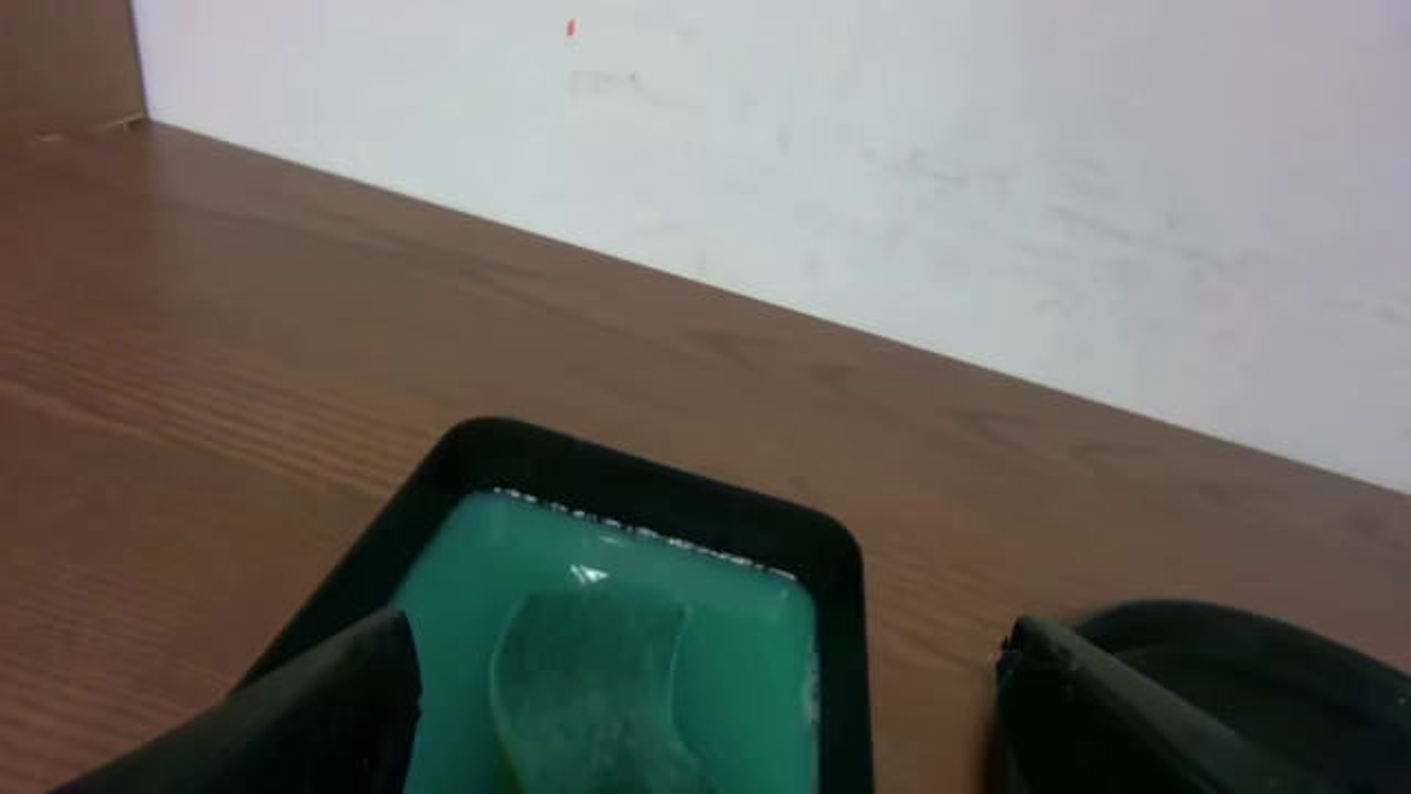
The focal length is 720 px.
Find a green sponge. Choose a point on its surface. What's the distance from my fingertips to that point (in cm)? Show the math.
Where the fingertips would meet: at (703, 649), depth ≈ 9.5 cm
Green sponge: at (585, 653), depth ≈ 25.6 cm
Ahead = object depth − fingertip depth = 25.6 − 9.5 = 16.1 cm
Right of the fingertips ≈ -4.4 cm
Down from the fingertips ≈ 5.9 cm
Straight-line distance = √(ahead² + right² + down²) = √(16.1² + (-4.4)² + 5.9²) = 17.7 cm
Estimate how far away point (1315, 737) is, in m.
0.35
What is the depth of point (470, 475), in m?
0.31
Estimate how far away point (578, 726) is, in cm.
23.3
